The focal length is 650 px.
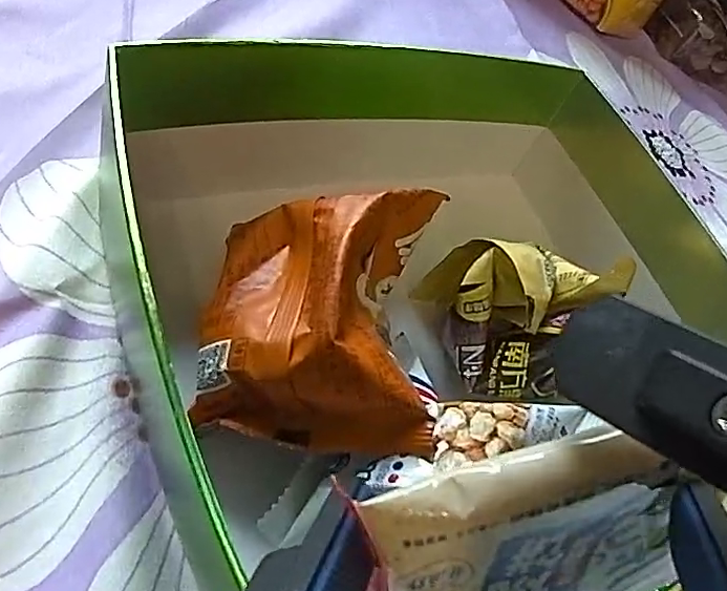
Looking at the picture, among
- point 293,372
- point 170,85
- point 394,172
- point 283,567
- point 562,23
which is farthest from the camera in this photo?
point 562,23

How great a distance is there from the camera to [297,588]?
0.280 feet

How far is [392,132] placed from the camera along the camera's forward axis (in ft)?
0.831

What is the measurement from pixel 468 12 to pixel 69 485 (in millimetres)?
365

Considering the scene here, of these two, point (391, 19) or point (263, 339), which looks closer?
point (263, 339)

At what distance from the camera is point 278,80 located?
0.210m

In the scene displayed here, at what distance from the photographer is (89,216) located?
0.726 ft

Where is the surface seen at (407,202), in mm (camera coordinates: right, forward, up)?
(13, 196, 28)

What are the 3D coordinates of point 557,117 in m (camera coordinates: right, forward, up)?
(0.085, 0.277, 0.082)

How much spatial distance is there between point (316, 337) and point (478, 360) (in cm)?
6.5

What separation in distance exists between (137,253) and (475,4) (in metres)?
0.352

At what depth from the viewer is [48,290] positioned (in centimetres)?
19.9

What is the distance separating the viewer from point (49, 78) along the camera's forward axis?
0.253 meters

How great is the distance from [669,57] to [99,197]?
514 millimetres

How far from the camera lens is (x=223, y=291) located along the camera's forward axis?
0.611 ft

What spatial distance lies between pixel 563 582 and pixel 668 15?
0.566 metres

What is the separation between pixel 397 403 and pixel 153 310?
0.220 feet

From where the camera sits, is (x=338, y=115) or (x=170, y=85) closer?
(x=170, y=85)

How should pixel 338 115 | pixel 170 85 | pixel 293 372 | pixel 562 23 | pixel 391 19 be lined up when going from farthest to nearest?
pixel 562 23 > pixel 391 19 > pixel 338 115 > pixel 170 85 > pixel 293 372

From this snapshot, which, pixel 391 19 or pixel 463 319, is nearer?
pixel 463 319

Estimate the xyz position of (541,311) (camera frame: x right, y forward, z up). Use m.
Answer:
(0.054, 0.191, -0.005)

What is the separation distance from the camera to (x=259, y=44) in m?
0.195

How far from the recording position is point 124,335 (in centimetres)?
19.1
